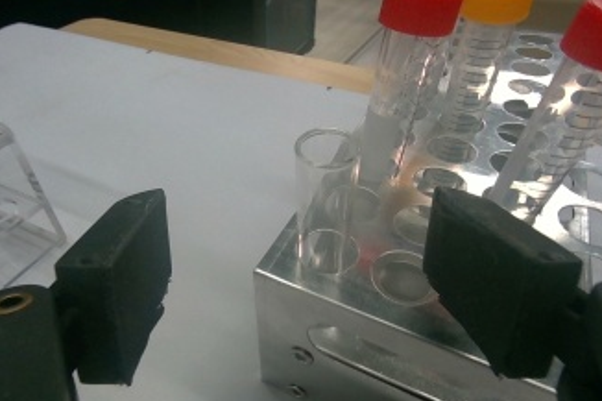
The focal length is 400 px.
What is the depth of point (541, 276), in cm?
6.2
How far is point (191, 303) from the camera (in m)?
0.194
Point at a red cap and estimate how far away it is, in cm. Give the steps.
Pixel: (423, 17)
Edges: (379, 17), (457, 17)
Size in the image = 457 − 379 = 78 px
Physical size ≈ 2.0 cm
Distance from the camera = focal length × physical size ÷ size in the image = 400 × 2.0 ÷ 78 = 10.3 cm
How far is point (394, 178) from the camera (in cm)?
14.6
